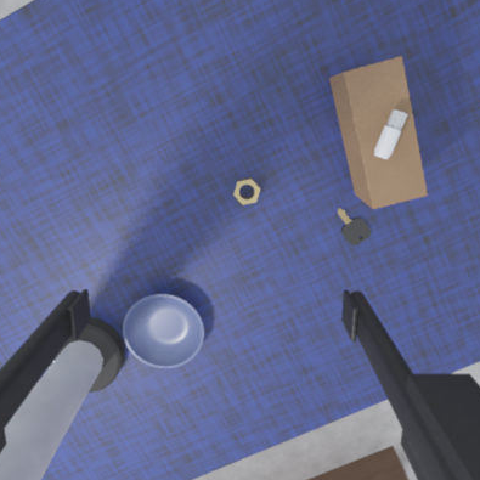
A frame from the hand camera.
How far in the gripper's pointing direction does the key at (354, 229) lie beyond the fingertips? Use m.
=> Still 0.284 m.
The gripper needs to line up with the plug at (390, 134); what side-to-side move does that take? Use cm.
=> It's 13.9 cm to the right.
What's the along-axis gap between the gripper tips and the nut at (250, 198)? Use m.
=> Roughly 0.278 m.
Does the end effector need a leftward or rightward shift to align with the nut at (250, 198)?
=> Right, as far as I can tell.
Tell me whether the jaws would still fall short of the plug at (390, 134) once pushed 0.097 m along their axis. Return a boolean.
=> True
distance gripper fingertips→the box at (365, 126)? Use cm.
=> Approximately 25.8 cm.
